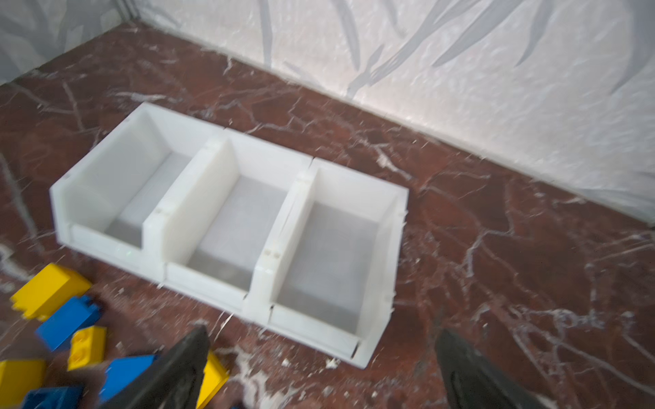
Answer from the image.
the point at (500,182) camera range = 39.9 centimetres
depth at the point at (408,338) = 27.2 centimetres
est. distance the point at (500,182) to the point at (499,243) = 11.5 centimetres
straight-line distance the point at (357,30) to the point at (408,338) = 45.9 centimetres
the point at (262,40) / the point at (129,253) distance = 46.0 centimetres
closer: the point at (357,30) or the point at (182,345) = the point at (182,345)
camera range to the point at (499,243) = 34.3 centimetres
